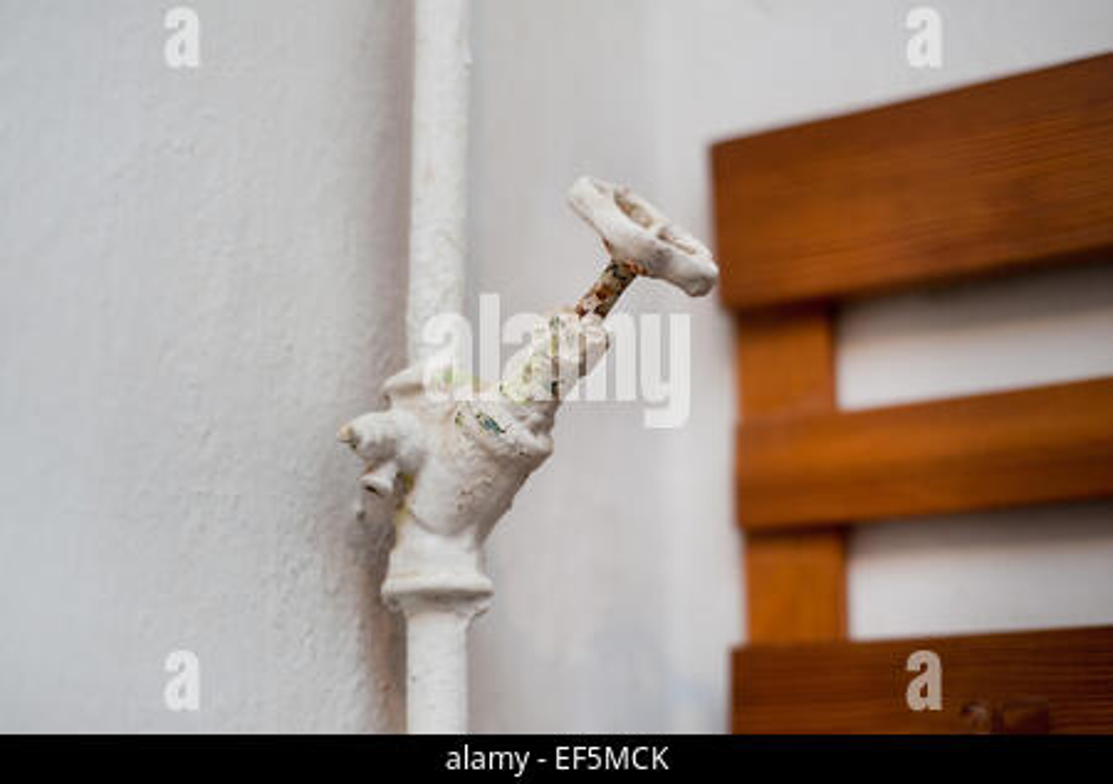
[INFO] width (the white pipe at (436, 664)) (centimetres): 2.2
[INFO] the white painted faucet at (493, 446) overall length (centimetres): 21.0
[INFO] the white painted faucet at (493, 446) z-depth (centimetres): 82.4
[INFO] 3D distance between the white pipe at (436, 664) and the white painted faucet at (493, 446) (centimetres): 8.6
